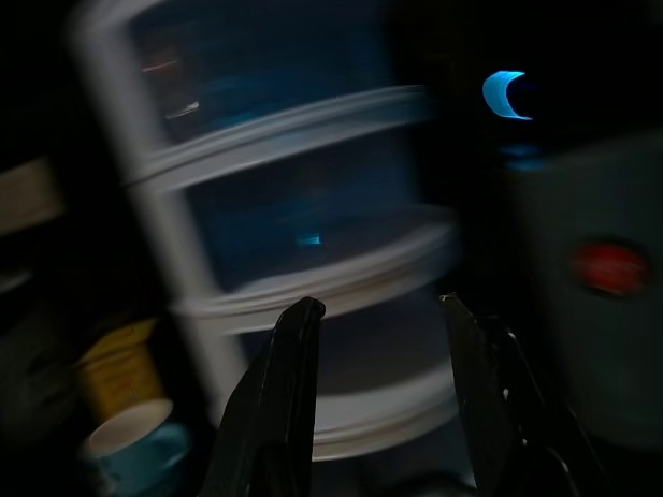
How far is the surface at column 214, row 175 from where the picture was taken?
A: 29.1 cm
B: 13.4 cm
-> A
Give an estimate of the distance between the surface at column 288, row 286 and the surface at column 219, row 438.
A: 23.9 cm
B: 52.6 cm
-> A
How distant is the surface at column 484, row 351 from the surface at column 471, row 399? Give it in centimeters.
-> 1.2 cm
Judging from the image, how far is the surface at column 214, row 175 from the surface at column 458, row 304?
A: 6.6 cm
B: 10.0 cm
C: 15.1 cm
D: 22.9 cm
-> D
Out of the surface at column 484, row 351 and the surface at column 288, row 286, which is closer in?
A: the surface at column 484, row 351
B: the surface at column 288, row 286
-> A
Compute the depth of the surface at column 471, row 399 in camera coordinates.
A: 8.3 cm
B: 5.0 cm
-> A
